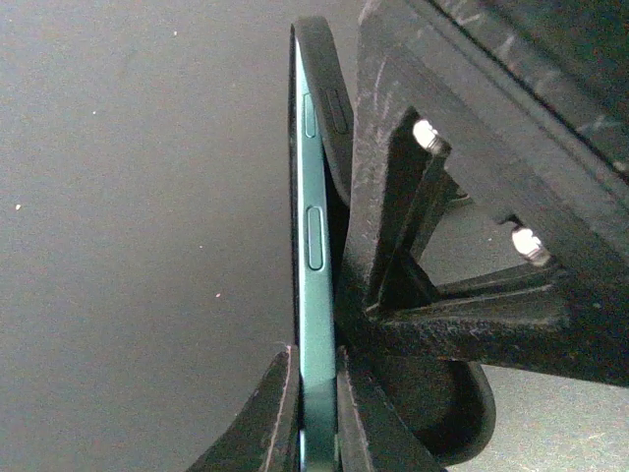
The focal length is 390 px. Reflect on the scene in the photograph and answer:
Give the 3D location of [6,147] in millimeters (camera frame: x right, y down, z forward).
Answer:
(-246, -72, 303)

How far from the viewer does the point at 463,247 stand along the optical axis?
184mm

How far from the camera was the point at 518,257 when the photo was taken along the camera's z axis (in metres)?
0.175

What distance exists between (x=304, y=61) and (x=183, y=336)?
16.0 centimetres

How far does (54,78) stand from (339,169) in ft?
1.078

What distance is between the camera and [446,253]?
0.609ft

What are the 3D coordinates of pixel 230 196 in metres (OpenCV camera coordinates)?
(-0.050, -0.025, 0.230)

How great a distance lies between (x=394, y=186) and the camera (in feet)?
0.222

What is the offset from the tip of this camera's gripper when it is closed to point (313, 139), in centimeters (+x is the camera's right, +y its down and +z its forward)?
(-0.1, -6.0, 0.9)

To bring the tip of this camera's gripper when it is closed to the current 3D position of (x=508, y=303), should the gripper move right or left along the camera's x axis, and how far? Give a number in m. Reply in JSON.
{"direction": "right", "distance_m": 0.032}

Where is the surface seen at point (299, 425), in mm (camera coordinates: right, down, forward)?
(-3, 37, 76)

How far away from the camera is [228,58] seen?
0.869 ft

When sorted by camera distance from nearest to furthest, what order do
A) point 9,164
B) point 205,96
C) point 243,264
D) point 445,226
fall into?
point 445,226, point 243,264, point 205,96, point 9,164

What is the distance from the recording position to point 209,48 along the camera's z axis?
10.76 inches

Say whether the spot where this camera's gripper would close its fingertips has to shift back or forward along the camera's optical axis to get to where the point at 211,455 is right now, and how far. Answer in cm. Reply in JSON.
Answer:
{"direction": "back", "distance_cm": 4.4}

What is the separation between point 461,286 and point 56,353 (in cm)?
24.6

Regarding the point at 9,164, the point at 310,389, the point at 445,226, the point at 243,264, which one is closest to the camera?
the point at 310,389

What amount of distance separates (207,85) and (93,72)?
112mm

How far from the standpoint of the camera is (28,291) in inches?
9.92

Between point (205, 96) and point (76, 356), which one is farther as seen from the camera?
point (205, 96)

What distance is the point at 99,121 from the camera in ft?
0.927

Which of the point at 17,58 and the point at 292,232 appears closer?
the point at 292,232

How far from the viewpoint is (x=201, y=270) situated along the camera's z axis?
0.723 ft

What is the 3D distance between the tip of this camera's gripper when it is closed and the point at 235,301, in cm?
12.2

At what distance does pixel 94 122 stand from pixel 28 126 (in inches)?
2.72

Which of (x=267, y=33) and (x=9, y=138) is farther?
(x=9, y=138)

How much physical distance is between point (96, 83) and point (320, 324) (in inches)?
12.02
